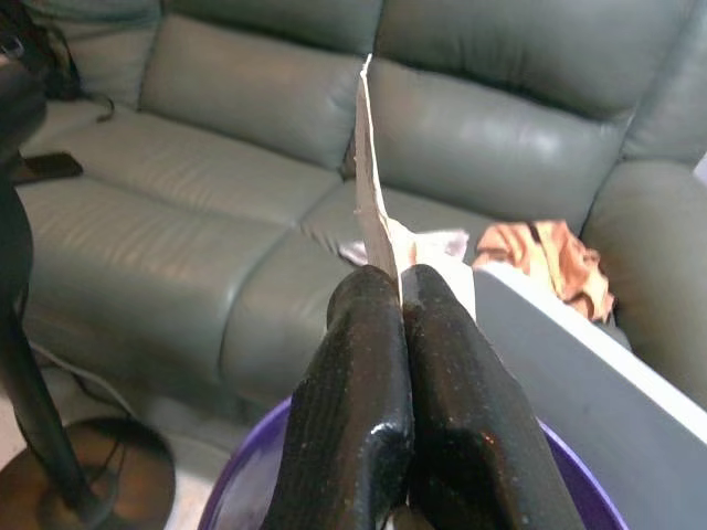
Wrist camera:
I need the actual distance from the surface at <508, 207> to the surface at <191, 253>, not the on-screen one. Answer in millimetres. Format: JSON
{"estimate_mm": 601}
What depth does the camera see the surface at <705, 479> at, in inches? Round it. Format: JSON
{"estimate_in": 12}
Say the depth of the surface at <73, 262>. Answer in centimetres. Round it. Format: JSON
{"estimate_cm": 63}
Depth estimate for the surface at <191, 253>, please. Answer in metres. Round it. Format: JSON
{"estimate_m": 0.66}
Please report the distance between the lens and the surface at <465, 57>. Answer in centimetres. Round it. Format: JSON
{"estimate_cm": 87}
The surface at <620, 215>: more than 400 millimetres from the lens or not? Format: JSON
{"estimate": true}
